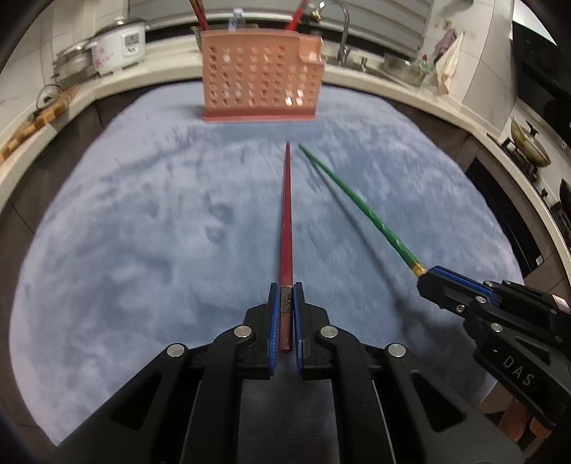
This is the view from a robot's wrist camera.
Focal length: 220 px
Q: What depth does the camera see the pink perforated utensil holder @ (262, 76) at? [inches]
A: around 10.0 inches
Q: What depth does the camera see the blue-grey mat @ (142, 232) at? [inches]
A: around 6.2 inches
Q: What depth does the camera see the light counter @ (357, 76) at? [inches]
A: around 20.3 inches
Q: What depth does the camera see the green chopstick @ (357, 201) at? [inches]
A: around 7.7 inches
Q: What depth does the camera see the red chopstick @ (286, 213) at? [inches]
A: around 7.4 inches
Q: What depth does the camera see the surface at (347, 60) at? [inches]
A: around 34.0 inches
